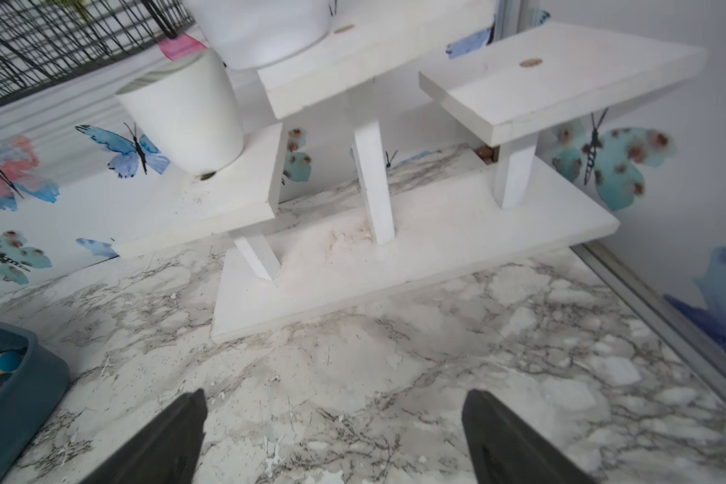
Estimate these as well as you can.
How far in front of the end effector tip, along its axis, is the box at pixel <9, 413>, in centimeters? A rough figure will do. About 13 cm.
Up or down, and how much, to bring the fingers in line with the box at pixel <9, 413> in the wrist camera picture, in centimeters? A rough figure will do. Down by 20 cm.
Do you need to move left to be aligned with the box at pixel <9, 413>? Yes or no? Yes.
